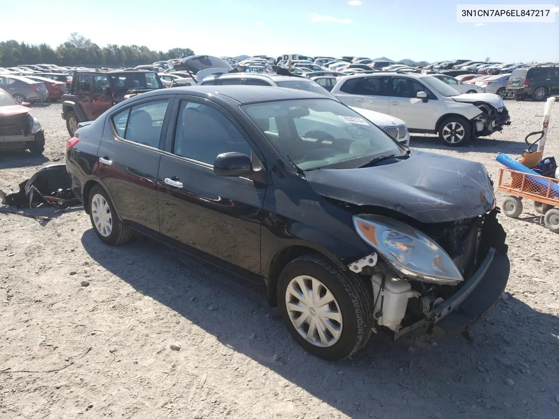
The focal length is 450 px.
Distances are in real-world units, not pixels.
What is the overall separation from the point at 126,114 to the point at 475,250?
353cm

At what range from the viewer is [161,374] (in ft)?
9.82

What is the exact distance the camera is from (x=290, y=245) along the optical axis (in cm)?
302

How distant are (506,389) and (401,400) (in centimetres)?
69

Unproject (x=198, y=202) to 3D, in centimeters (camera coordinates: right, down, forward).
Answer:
(-65, -5, 362)

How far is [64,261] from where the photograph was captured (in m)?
4.70

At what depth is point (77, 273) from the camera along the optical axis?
443 cm

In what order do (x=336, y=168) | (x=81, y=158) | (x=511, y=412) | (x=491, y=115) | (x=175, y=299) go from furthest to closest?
(x=491, y=115), (x=81, y=158), (x=175, y=299), (x=336, y=168), (x=511, y=412)

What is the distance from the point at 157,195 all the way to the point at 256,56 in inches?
2055

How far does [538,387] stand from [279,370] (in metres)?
1.65

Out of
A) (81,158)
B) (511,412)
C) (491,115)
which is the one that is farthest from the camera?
(491,115)

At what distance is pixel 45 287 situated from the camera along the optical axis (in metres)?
4.16

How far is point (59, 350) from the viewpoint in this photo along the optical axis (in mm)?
3252

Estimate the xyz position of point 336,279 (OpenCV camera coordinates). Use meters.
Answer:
(0.35, 0.44, 2.78)

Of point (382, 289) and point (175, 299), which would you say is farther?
point (175, 299)

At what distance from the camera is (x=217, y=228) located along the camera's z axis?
11.6ft

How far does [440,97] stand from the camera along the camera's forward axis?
35.9 feet

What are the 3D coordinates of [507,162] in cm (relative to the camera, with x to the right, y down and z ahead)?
(295, -61, 577)

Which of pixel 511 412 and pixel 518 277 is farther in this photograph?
pixel 518 277

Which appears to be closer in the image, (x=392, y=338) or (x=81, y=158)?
(x=392, y=338)

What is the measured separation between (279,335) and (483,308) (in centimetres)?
145

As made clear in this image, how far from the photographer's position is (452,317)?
2732 millimetres

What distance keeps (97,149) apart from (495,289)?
400cm
